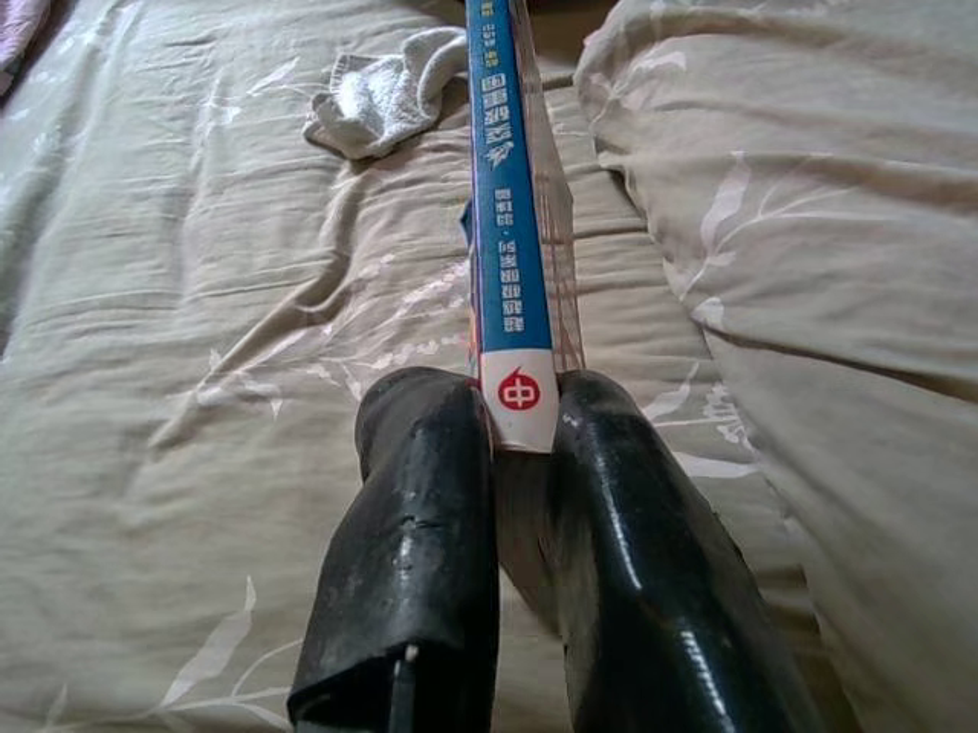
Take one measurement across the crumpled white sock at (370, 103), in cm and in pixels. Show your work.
True size ≈ 16.2 cm
Endpoints: (305, 124), (457, 76)
Size in pixels = sqrt((457 - 305)^2 + (124 - 76)^2) = 159 px
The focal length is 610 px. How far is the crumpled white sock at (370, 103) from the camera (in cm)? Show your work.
Distance from the camera = focal length * true size / size in pixels = 610 * 16.2 / 159 = 62.2 cm
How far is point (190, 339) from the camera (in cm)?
48.1
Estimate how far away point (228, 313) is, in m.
0.493
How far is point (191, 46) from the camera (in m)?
0.747
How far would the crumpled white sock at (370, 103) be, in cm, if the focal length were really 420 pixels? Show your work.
Distance from the camera = focal length * true size / size in pixels = 420 * 16.2 / 159 = 42.8 cm
